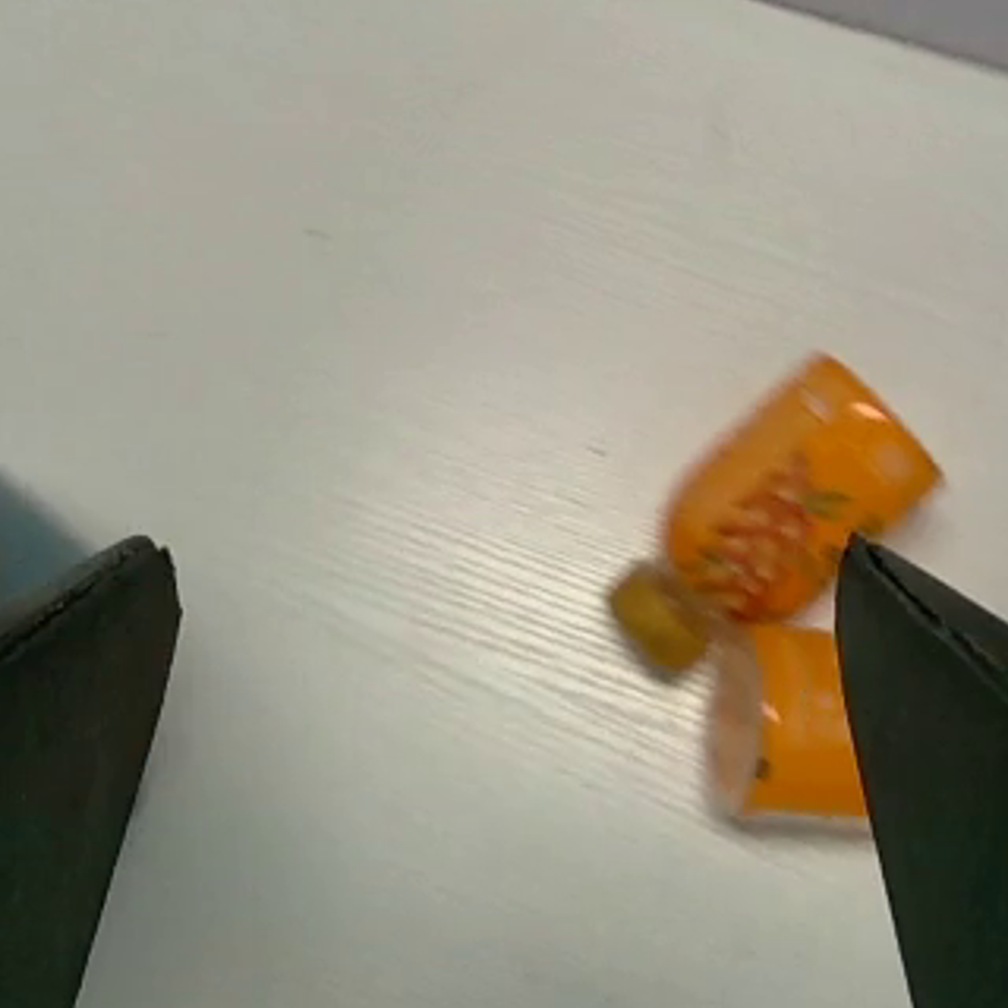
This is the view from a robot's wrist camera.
Where along the depth axis is the orange bottle at (817, 467), counting from the camera?
40.5 centimetres
How long is the orange bottle at (817, 467), as best you can tell?
11.6 centimetres
i wonder if the orange bottle at (817, 467) is wider than 4.4 centimetres
Yes
